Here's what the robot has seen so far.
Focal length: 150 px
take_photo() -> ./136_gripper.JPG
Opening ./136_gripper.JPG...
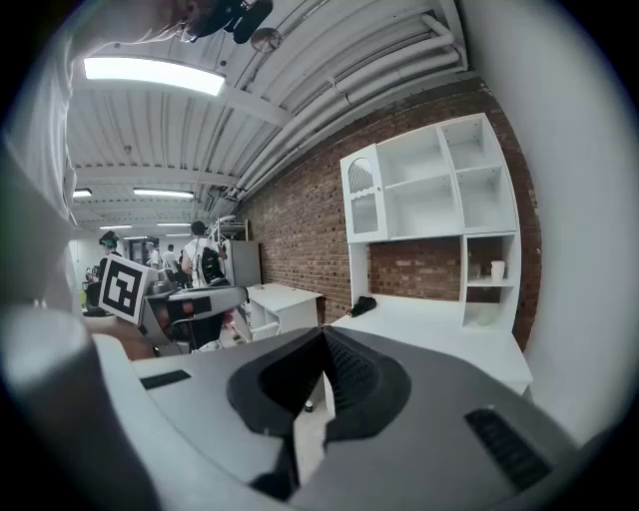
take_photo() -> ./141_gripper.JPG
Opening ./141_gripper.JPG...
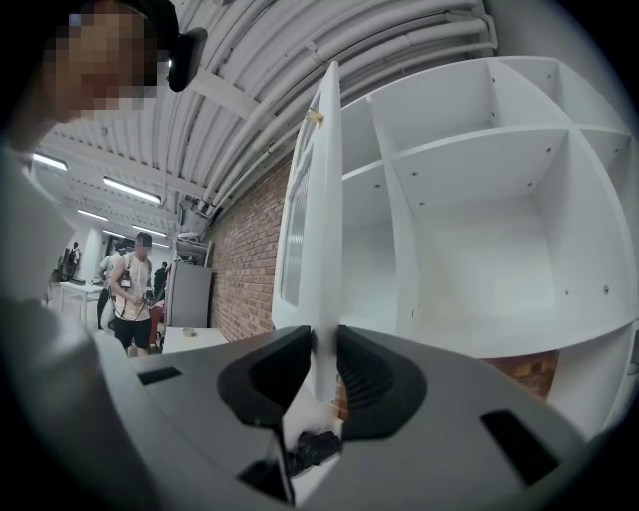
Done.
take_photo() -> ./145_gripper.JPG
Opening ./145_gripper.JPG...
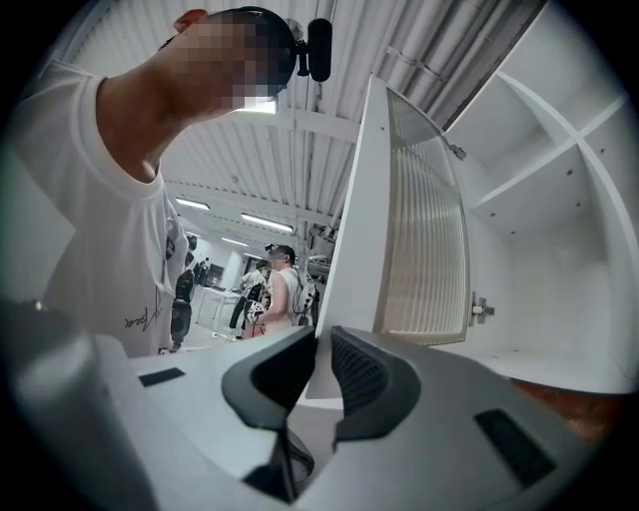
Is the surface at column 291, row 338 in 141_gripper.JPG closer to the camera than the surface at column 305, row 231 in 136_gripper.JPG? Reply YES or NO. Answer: YES
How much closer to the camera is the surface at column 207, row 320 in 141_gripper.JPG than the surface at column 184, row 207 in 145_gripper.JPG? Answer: 153.4 centimetres
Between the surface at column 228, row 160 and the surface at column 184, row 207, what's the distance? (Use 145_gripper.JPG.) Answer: 262.6 centimetres
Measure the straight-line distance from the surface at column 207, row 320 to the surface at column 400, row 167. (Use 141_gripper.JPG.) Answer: 255.2 centimetres
